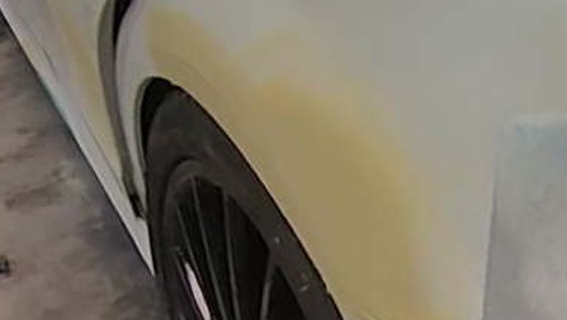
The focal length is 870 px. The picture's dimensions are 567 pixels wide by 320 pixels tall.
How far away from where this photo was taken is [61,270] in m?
1.597

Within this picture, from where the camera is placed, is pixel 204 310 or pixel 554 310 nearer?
pixel 554 310

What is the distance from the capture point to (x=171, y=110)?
774 millimetres

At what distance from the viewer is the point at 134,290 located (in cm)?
147.3

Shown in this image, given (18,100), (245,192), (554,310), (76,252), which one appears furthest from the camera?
(18,100)

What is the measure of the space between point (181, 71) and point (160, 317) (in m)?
0.834

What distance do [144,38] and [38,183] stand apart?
1.155 metres

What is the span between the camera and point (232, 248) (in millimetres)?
780

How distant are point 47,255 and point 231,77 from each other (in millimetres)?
1159

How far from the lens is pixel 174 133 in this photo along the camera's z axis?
2.580 ft

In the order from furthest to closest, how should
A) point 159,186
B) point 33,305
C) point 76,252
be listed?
1. point 76,252
2. point 33,305
3. point 159,186

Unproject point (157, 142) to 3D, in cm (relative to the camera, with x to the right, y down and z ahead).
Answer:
(-12.4, -1.7, 85.5)

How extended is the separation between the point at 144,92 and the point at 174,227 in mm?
161

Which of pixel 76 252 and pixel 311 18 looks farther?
pixel 76 252

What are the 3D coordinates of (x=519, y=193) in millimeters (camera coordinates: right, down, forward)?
(68, 10, 257)

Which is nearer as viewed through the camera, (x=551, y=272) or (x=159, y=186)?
(x=551, y=272)

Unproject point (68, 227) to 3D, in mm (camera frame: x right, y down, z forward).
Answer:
(-428, 134, 1714)

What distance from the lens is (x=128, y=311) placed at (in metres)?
1.434

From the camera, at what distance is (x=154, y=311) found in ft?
4.692

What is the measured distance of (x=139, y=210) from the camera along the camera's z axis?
1.140 m

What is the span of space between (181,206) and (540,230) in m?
0.644

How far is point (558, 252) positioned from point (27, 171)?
169.9 centimetres

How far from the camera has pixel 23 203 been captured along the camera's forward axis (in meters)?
1.774
